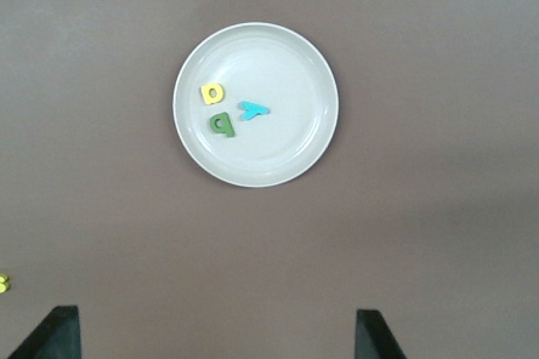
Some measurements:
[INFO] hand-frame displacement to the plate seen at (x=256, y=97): 2 centimeters to the right, then 7 centimeters up, then 43 centimeters forward
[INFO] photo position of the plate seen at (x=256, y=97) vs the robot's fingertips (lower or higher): higher
